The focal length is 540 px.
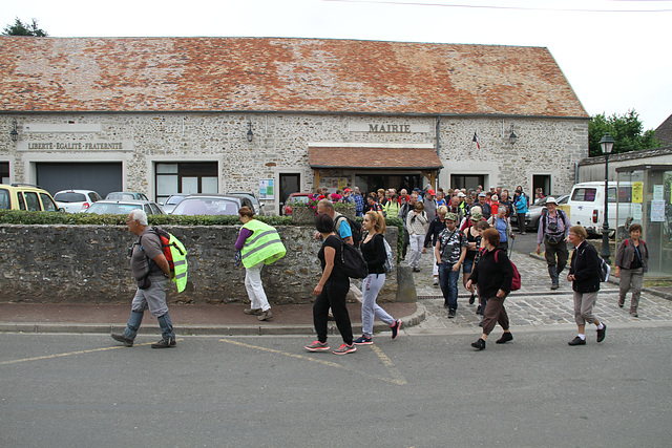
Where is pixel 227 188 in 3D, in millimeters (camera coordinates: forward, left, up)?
(23406, 4717, 1550)

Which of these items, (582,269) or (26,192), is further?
(26,192)

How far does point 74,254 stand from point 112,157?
51.8 feet

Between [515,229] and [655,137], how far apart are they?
26.1m

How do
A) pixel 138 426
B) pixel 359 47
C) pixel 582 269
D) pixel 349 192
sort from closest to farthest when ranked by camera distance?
pixel 138 426 < pixel 582 269 < pixel 349 192 < pixel 359 47

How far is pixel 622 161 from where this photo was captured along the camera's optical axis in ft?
76.4

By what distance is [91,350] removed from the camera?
642 cm

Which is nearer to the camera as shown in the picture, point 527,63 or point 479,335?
point 479,335

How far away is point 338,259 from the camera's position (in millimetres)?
6277

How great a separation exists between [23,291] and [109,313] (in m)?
1.70

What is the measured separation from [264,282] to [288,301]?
0.50 metres

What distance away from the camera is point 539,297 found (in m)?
9.86

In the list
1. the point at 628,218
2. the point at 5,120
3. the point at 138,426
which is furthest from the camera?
the point at 5,120

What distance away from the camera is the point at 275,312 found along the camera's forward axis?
8.38 meters

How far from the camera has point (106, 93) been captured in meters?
23.2

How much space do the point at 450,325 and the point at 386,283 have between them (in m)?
1.41

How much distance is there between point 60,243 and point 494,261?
669cm

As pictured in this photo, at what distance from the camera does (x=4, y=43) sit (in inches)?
1003

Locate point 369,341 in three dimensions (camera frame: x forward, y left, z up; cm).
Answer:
(691, -42, -151)

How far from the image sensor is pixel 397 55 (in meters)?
27.1

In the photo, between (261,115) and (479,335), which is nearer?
(479,335)

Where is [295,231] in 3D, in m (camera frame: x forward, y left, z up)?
(8.67, 0.65, -0.12)

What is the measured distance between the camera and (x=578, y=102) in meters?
25.4
